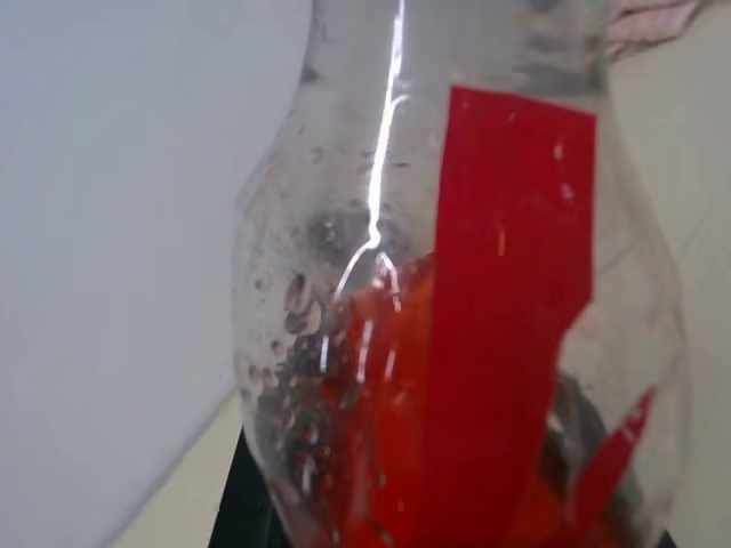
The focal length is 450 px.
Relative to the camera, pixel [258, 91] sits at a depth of 58.9 cm.
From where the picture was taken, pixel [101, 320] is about 51.6 cm away.
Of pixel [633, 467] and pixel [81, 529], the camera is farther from pixel [81, 529].
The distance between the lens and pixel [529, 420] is 9.5 cm.
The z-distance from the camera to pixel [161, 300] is 54.6 cm.
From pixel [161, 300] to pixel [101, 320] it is 6.8 cm.
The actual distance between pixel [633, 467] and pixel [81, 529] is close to 62.0 cm.
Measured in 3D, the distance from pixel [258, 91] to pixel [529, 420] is 59.0 cm.
